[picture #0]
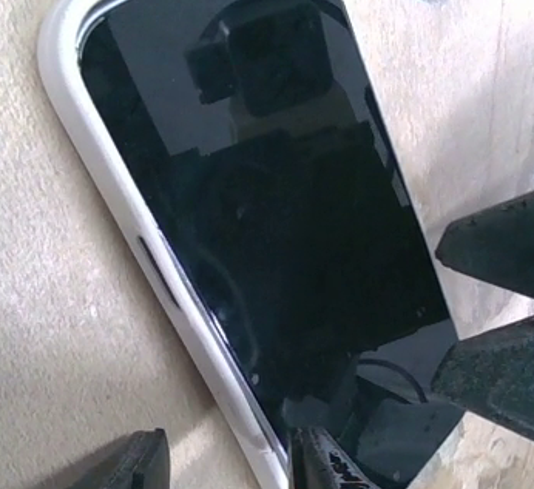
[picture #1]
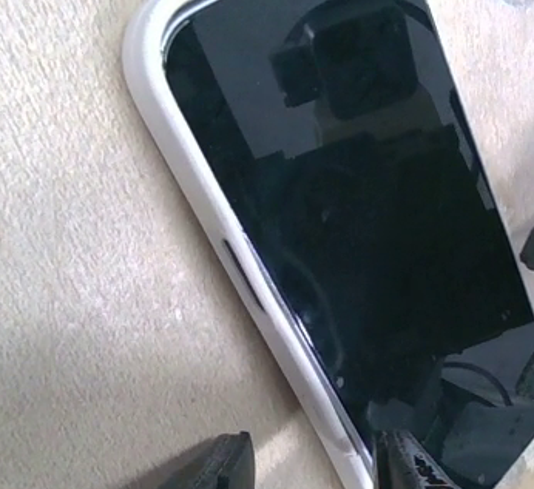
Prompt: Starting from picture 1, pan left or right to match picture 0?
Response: right

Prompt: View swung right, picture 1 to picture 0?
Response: yes

